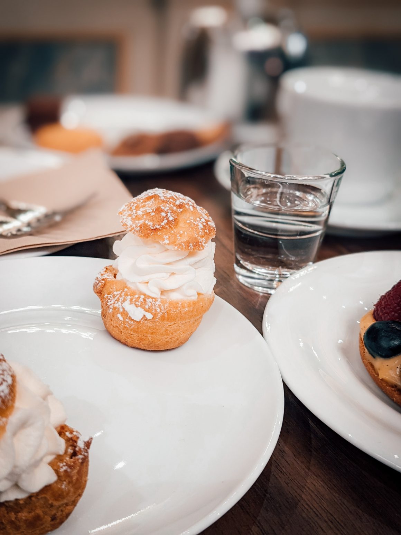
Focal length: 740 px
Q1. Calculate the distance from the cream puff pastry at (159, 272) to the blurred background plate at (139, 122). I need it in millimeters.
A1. 421 mm.

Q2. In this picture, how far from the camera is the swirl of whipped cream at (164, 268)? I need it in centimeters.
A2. 35.9 cm.

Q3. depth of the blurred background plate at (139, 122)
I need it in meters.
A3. 0.751 m.

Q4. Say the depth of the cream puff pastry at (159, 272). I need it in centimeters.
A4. 36.0 cm.

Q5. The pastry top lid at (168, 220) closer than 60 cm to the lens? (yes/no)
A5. Yes.

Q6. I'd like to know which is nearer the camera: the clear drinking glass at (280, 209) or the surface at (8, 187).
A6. The clear drinking glass at (280, 209).

